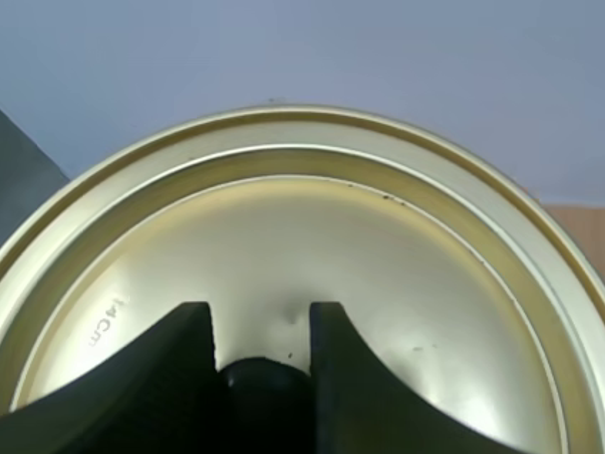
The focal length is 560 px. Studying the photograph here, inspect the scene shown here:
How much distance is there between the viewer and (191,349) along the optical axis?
11.1 cm

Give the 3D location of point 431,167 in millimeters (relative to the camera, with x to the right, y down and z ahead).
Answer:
(36, -17, 152)

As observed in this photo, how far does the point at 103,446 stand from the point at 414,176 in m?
0.106

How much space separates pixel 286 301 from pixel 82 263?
0.194 ft

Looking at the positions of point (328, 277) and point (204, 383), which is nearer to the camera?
point (204, 383)

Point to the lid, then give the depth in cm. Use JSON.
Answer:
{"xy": [340, 230], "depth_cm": 15.4}

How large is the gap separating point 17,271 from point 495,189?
0.130 meters

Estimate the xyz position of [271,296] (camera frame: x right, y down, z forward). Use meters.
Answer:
(-0.008, 0.018, 0.148)

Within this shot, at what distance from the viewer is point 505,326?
0.133 metres

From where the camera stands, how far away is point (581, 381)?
0.400 feet

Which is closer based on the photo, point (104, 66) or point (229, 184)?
point (229, 184)

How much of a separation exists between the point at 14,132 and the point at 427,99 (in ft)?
6.049

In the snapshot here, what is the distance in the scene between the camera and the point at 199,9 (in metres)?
0.288

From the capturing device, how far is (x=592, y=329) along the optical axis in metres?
0.125

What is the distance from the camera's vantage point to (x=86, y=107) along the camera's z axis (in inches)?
15.72

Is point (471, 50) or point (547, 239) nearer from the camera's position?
point (547, 239)

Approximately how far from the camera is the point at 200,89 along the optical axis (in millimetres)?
346

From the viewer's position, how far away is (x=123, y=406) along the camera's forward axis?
0.258 ft
